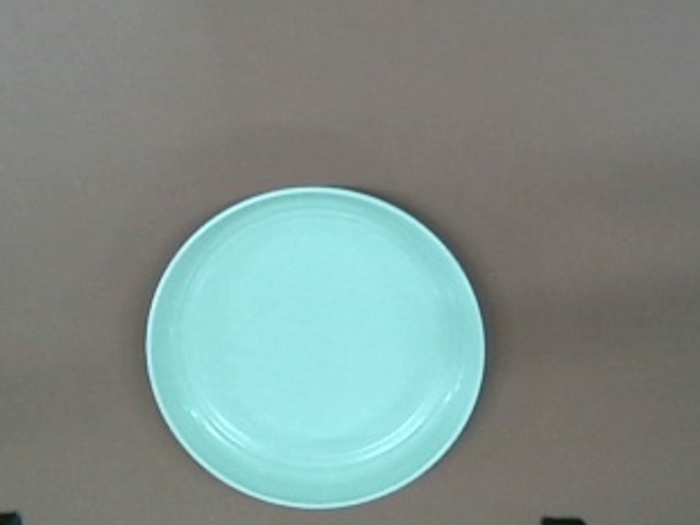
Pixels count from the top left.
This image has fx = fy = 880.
Let me know the depth of the point at <322, 417>.
(a) 5.2cm
(b) 55.1cm
(c) 11.4cm
(d) 25.1cm
(b) 55.1cm
What depth would a depth sensor at the camera report for the point at <141, 127>?
(a) 106.4cm
(b) 51.1cm
(c) 221.7cm
(b) 51.1cm
Depth to the point at <504, 412>, please.
(a) 54.9cm
(b) 27.0cm
(c) 111.6cm
(a) 54.9cm
Please report the distance between the lens and the point at <617, 467>.
(a) 214.0cm
(b) 109.0cm
(c) 55.6cm
(c) 55.6cm
